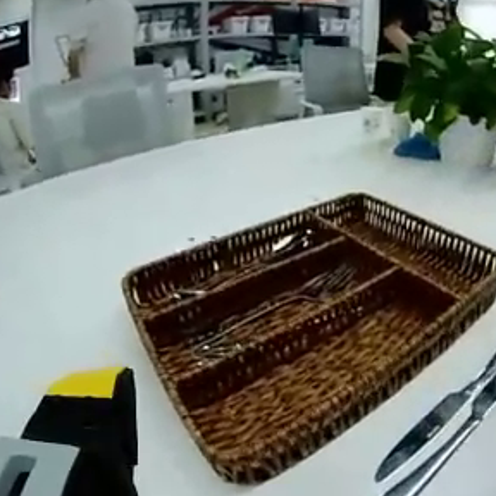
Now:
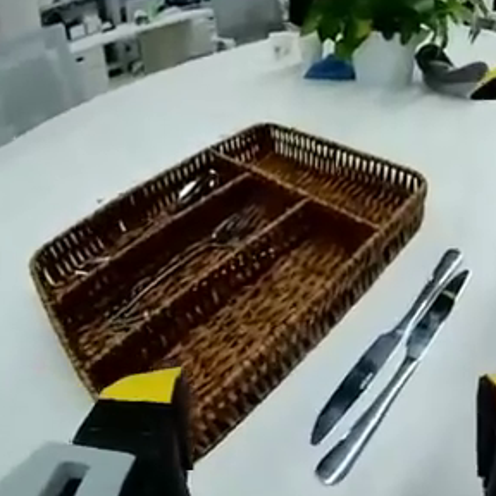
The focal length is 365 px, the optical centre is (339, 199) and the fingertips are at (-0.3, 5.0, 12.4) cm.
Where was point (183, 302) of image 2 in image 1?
[274, 341]
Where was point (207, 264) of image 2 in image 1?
[297, 313]
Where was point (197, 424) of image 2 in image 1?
[277, 446]
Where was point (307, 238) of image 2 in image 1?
[391, 302]
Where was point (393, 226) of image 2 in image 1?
[472, 298]
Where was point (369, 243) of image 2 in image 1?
[452, 311]
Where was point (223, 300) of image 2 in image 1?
[310, 346]
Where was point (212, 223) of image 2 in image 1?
[305, 277]
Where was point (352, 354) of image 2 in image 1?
[422, 408]
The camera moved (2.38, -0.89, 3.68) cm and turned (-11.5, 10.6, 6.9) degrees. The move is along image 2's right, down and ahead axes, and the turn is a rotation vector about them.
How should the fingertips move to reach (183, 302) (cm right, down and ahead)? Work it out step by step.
Same point in image 1: (274, 341)
Lens distortion: too large to triangulate
Depth by eye ~ 25.0 cm
Right of the camera ~ -11.8 cm
Down from the camera ~ 7.7 cm
Offset = (right, down, depth) - fingertips = (-11.8, 7.7, 25.0) - (-0.3, 5.0, 12.4) = (-11.5, 2.7, 12.6) cm
Between the fingers? no
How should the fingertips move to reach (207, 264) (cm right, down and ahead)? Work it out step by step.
Same point in image 1: (297, 313)
Lens distortion: too large to triangulate
Depth by eye ~ 32.3 cm
Right of the camera ~ -12.4 cm
Down from the camera ~ 6.1 cm
Offset = (right, down, depth) - fingertips = (-12.4, 6.1, 32.3) - (-0.3, 5.0, 12.4) = (-12.1, 1.1, 19.9) cm
Between the fingers? no
